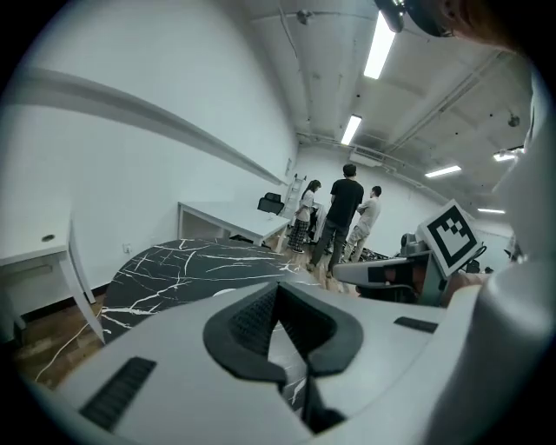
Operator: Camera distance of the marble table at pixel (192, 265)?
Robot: 0.45 meters
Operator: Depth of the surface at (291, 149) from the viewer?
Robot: 3.80 meters
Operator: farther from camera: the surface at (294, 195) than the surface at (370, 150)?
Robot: yes
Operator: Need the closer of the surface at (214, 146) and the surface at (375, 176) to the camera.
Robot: the surface at (214, 146)
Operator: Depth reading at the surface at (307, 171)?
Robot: 4.52 meters
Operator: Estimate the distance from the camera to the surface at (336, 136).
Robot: 3.48 meters
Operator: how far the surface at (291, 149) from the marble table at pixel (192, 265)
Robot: 4.19 meters
